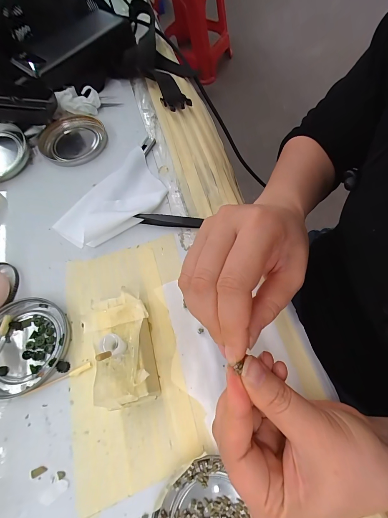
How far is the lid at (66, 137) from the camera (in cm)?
31.8
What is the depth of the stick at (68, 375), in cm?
21.1
